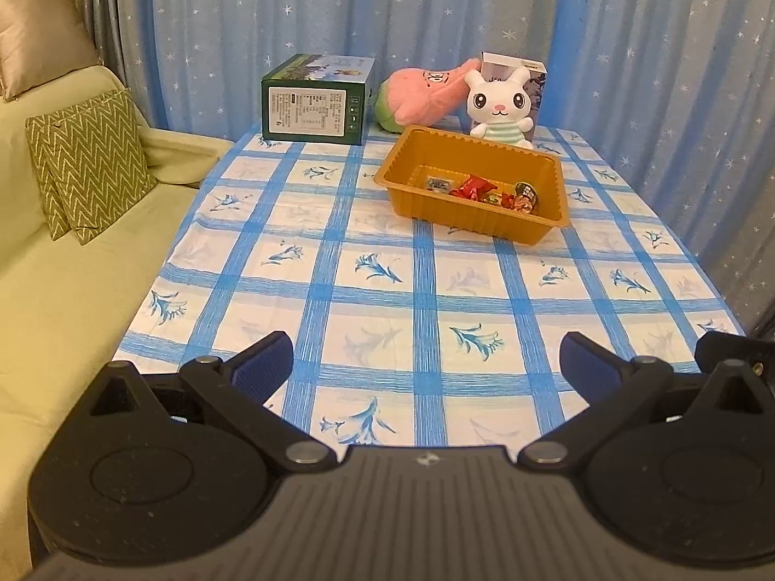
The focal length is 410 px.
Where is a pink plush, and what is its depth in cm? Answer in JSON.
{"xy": [424, 98], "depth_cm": 79.3}
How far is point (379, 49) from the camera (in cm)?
102.7
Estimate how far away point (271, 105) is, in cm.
71.9
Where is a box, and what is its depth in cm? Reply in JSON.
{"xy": [538, 92], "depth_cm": 79.1}
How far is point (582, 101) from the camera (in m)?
1.002
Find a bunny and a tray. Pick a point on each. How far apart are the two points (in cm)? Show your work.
Bunny: pixel (500, 108), depth ≈ 73.5 cm
Tray: pixel (427, 210), depth ≈ 57.9 cm
Gap across the image ≈ 24.7 cm
Depth gap = 73.5 − 57.9 = 15.6 cm
Straight-line distance = √(gap across the image² + depth gap²) = √(24.7² + 15.6²) = 29.2 cm
